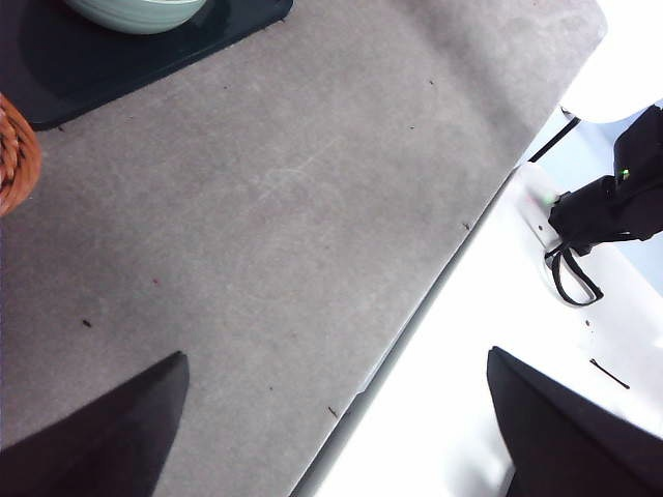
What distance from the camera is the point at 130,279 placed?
0.28 meters

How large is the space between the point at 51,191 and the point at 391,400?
0.840ft

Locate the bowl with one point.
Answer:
(140,12)

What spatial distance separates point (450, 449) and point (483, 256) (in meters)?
0.17

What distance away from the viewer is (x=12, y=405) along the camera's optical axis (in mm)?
233

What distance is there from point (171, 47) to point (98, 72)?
0.192 feet

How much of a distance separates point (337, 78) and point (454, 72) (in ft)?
0.53

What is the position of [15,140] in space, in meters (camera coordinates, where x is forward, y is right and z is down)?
(0.215, -0.148, -0.050)

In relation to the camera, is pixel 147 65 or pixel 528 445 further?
pixel 147 65

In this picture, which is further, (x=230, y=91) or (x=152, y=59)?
(x=230, y=91)

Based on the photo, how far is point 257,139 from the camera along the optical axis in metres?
0.36

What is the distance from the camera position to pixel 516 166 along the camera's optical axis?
522 mm

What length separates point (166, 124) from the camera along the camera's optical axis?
325 mm

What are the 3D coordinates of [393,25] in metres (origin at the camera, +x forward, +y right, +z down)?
(0.491, 0.056, -0.233)

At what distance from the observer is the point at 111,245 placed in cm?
28.0

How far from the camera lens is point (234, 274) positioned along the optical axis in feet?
1.02

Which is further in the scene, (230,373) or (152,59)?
(152,59)

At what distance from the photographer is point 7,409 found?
0.757ft
